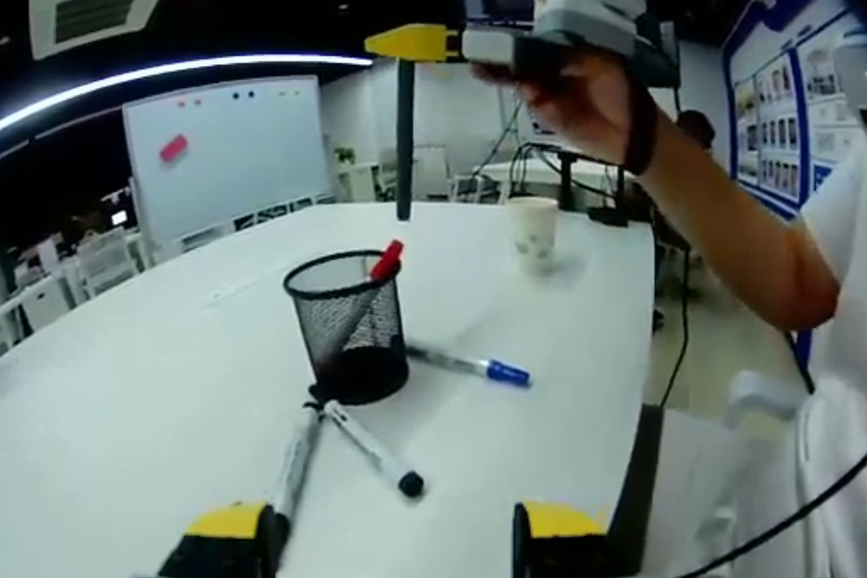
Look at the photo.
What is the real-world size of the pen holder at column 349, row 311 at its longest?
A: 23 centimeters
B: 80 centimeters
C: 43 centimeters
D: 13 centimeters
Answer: D
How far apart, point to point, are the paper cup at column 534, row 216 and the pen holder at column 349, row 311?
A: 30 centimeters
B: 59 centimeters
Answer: A
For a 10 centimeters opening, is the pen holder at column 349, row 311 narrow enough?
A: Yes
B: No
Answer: A
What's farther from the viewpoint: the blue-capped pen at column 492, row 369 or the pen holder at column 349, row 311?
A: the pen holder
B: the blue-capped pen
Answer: B
